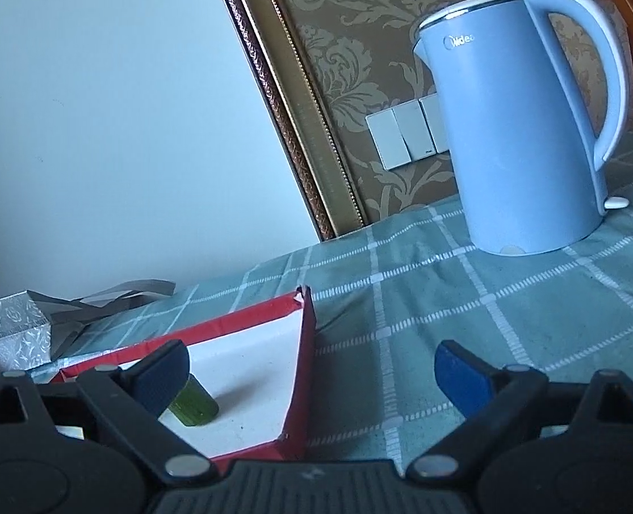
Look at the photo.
1. I'd like to know the distance between the silver gift bag at pixel column 4, row 335 and the spot at pixel column 536, row 88. No need to be exact. Write numbers in words.
seven hundred seventy-nine millimetres
2. Depth ordering question: the silver gift bag at pixel column 4, row 335 in front of the light blue kettle at pixel column 520, row 119 relative to the camera?
no
3. Check whether the distance from the camera to the spot at pixel column 575, row 380 exceeds 400 millimetres.
no
4. Depth to the spot at pixel column 32, row 269, please. No need to be exact. Write numbers in words.
eight hundred thirty-nine millimetres
5. The spot at pixel column 536, row 88 or the checked green tablecloth at pixel column 583, row 323, which one's closer?
the checked green tablecloth at pixel column 583, row 323
6. What distance is the spot at pixel column 414, row 230 from the camera at? No need to be exact. Write numbers in words.
four hundred ninety-nine millimetres
7. Order the spot at pixel column 292, row 256 and the spot at pixel column 457, row 418 by distance to the camera: which is closest?
the spot at pixel column 457, row 418
